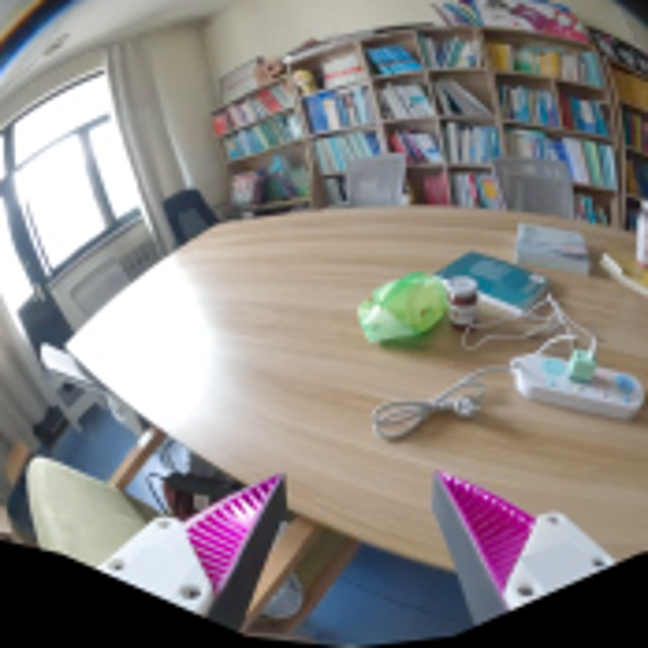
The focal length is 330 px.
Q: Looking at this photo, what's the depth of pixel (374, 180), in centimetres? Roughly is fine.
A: 206 cm
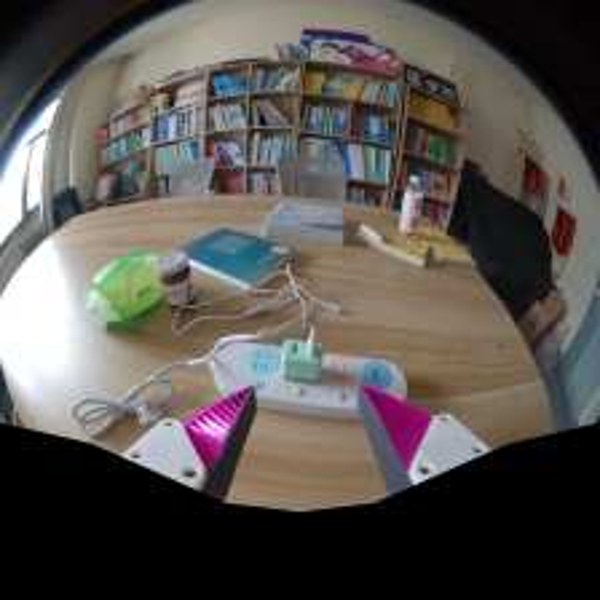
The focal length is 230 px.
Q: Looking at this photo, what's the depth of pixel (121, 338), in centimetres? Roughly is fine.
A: 30 cm
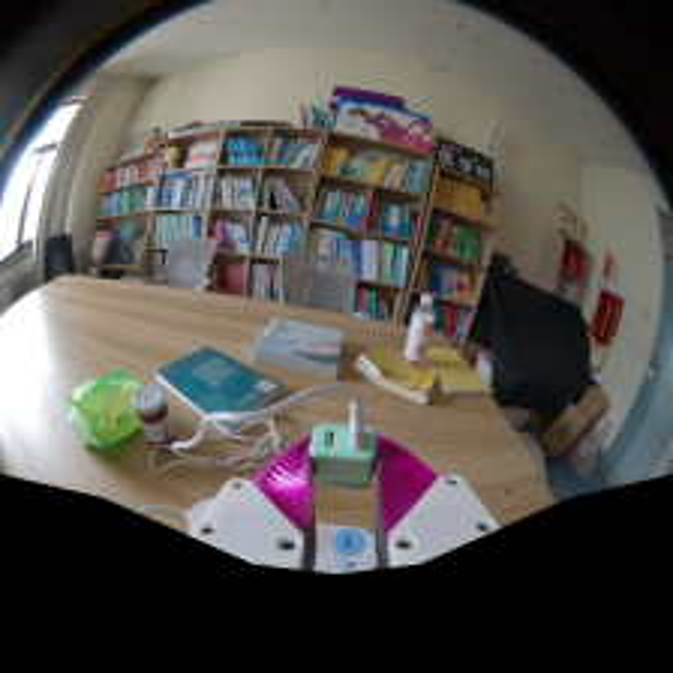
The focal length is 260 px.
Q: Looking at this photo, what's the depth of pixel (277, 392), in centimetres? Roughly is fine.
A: 51 cm
